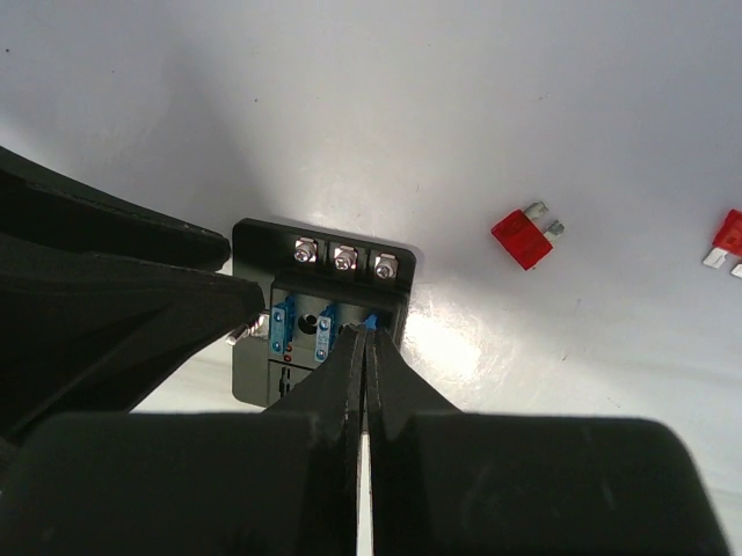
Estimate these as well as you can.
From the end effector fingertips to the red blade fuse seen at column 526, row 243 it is 6 cm.
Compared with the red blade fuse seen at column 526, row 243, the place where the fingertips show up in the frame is lower.
